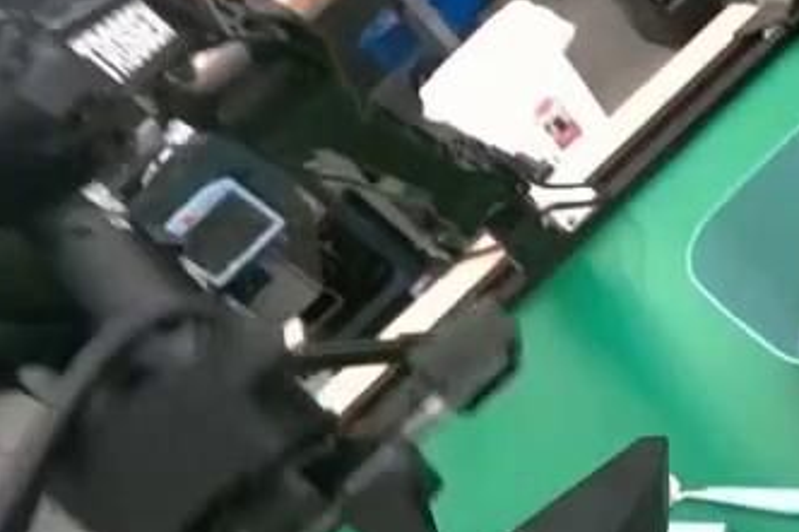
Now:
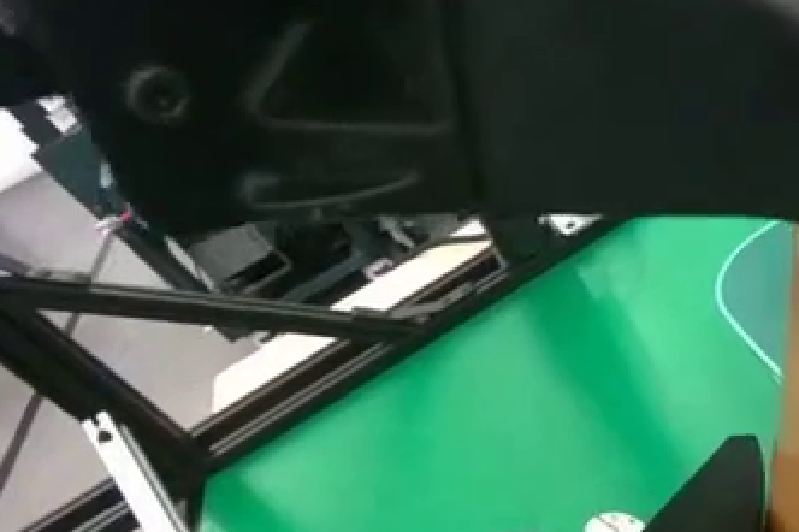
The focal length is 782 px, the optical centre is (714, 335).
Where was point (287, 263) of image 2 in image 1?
[339, 298]
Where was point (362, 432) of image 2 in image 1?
[428, 441]
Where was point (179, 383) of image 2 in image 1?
hidden
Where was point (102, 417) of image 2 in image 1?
hidden
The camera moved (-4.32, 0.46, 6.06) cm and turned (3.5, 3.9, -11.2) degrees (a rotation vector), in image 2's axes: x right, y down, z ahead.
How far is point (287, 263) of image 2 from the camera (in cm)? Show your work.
In image 1: (339, 298)
Lens distortion: small
Corrected for the turn = (339, 298) rotated by (-3.5, -3.9, 11.2) degrees = (283, 265)
Parallax in x = 283 − 287 = -4 px, too small to triangulate
Estimated depth ≈ 266.2 cm
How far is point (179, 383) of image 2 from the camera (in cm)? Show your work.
In image 1: hidden, so can't triangulate
Estimated depth ≈ 250.0 cm
